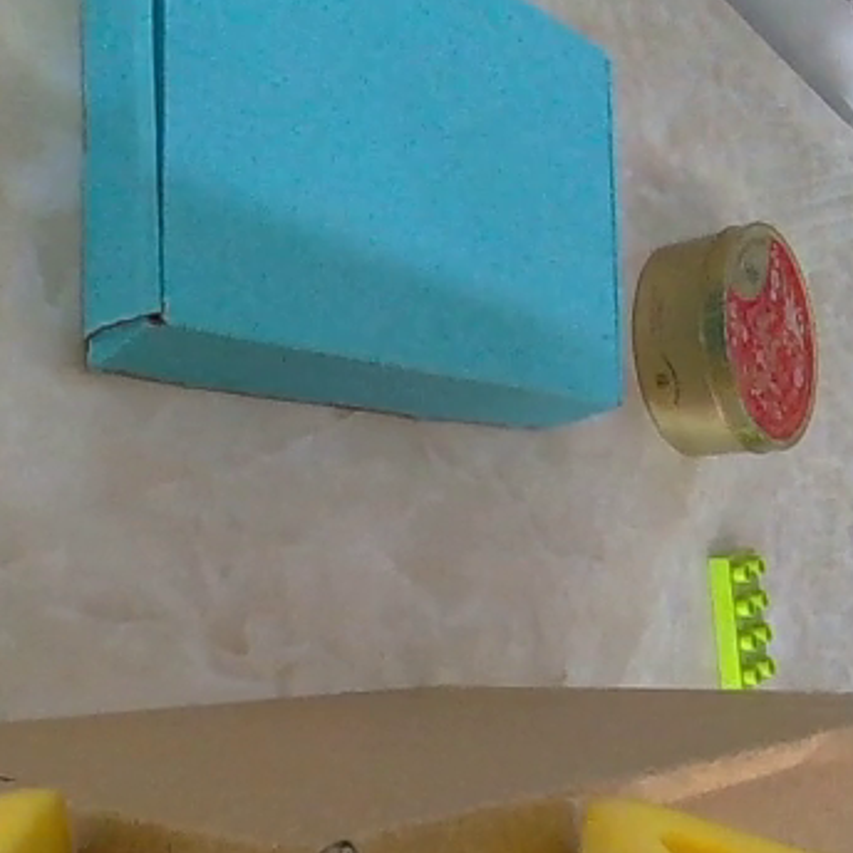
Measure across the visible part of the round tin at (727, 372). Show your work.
Physical span: about 8.9 cm
Edge pixels: (714, 235), (735, 450)
Apparent span = sqrt((735 - 714)^2 + (450 - 235)^2) = 216 px
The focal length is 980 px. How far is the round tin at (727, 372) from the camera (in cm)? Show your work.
Distance = focal length * physical span / apparent span = 980 * 8.9 / 216 = 40.4 cm
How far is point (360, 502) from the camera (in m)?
0.293
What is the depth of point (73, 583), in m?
0.225
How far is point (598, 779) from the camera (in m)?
0.103
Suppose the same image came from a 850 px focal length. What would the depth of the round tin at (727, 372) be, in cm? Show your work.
Distance = focal length * physical span / apparent span = 850 * 8.9 / 216 = 35.0 cm
